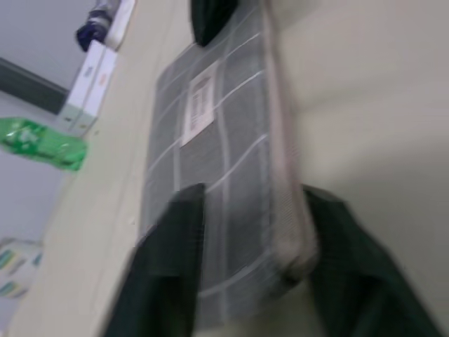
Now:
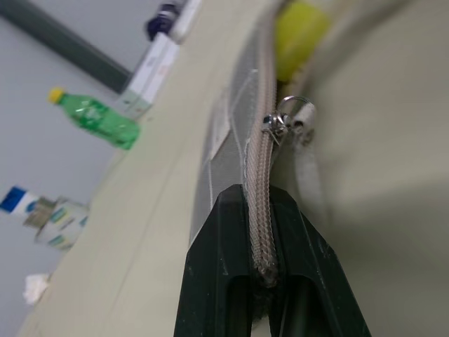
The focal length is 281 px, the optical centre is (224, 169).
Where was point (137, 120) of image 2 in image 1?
[83, 137]
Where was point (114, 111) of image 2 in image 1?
[53, 131]
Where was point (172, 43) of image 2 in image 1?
[108, 51]
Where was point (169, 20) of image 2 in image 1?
[102, 27]
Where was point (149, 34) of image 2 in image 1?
[82, 43]
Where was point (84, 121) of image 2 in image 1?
[19, 146]
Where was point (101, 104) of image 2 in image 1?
[36, 124]
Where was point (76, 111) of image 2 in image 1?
[7, 135]
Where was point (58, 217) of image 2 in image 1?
[4, 262]
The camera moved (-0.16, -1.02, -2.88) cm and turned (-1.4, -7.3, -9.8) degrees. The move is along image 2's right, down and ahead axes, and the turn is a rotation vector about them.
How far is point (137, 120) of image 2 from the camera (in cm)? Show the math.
Same point in image 1: (83, 137)
Lens distortion: small
Without the rotation = (83, 137) rotated by (1.4, 7.3, 9.8) degrees = (132, 112)
Shift in y = 112 - 120 = -8 px, too small to triangulate
Depth ≈ 58.9 cm
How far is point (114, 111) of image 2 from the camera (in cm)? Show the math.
Same point in image 1: (53, 131)
Lens distortion: small
Without the rotation = (53, 131) rotated by (1.4, 7.3, 9.8) degrees = (107, 103)
Shift in y = 103 - 111 = -8 px, too small to triangulate
Depth ≈ 50.6 cm
